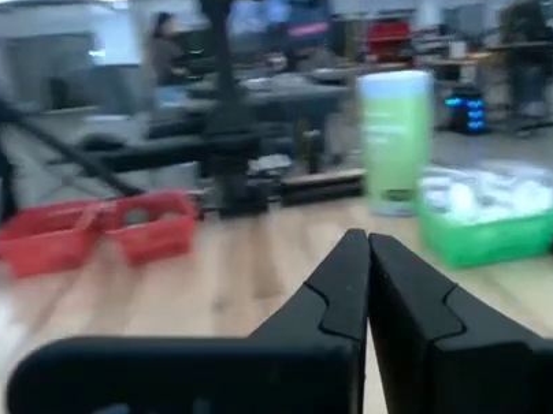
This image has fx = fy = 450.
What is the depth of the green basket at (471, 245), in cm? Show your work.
Actual size: about 15.2 cm
Edges: (422, 235), (552, 240)
Apparent size = sqrt((552 - 422)^2 + (240 - 235)^2) = 130 px
Depth = focal length * actual size / apparent size = 450 * 15.2 / 130 = 52.6 cm
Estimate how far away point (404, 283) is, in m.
0.076
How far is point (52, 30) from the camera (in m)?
3.885
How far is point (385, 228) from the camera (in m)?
0.643
